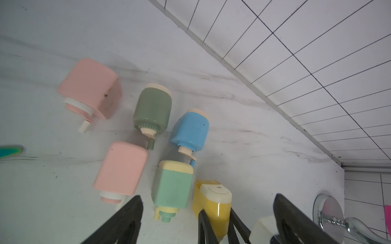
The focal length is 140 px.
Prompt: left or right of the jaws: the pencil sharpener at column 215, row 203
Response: For alignment with the pencil sharpener at column 215, row 203, the direction of travel is right.

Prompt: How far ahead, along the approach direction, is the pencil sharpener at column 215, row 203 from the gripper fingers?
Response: To be level with the pencil sharpener at column 215, row 203, the gripper must still advance 7.7 cm.

